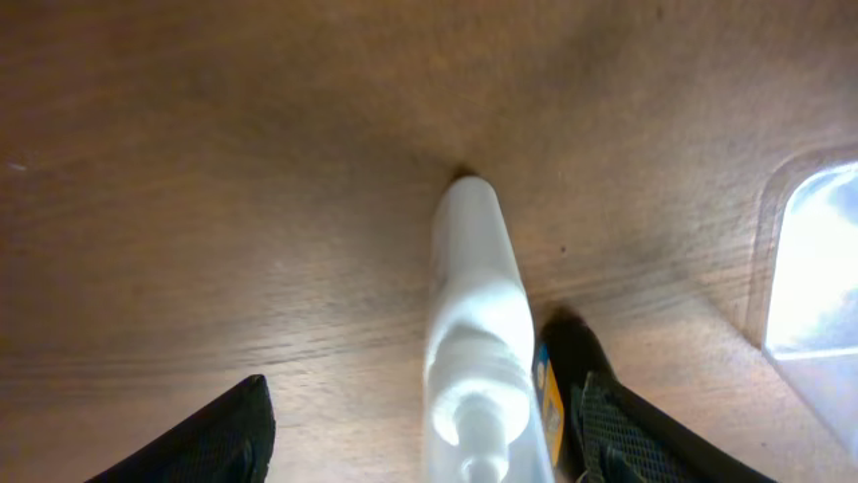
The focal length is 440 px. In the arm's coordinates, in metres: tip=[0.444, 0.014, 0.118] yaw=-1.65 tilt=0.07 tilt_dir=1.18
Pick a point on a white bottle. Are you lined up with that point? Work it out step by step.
White bottle: at (484, 448)
Where the gripper would land: (433, 315)
Offset right in the image: about 0.014 m
Offset up in the image: about -0.013 m
Image right, in the arm's axes = (cos(yaw), sin(yaw)) = (cos(-1.65), sin(-1.65)) = (-0.079, -0.997)
Image up, in the arm's axes = (-sin(yaw), cos(yaw)) = (0.997, -0.079)
Move = offset right * image right + offset up * image up = 0.014 * (-0.079, -0.997) + (-0.013) * (0.997, -0.079) = (-0.014, -0.013) m
Goal = tip + move = (0.444, 0.014) + (-0.014, -0.013) = (0.430, 0.001) m
Distance to move = sqrt((-0.014)^2 + (-0.013)^2) = 0.019 m
Lined up (within 0.02 m)? 0.019 < 0.02, so yes
